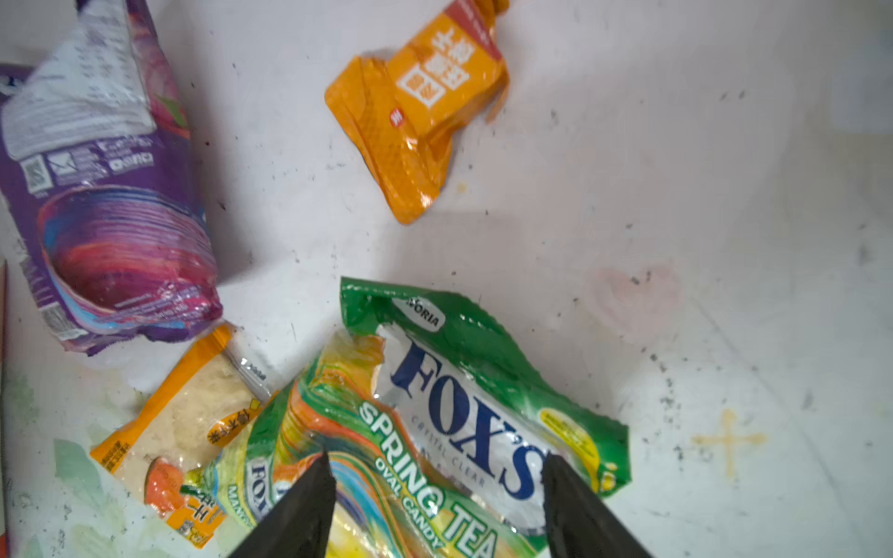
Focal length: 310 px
Question: What left-right and up-down translation of the end effector aligns it with the purple grape pouch, leaving depth alone (mm)? Use signs: + is right and down.
Answer: [-136, -67]

Question: How far forward along the tool axis does the large green chip bag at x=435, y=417 sit relative to the gripper's fingertips (mm)?
Answer: 18

Question: How far must you still advance to be level with the orange packet at x=401, y=103 (mm)?
Answer: 85

Question: Tell me the up/down offset of the orange packet at x=401, y=103 relative to the end effector's line of sight in the wrist image. [mm] Positive means down.
Answer: -95

Question: In which direction and by how much should the end effector translate sideways to align with the orange packet at x=401, y=103 (mm)? Count right as positive.
Answer: -13

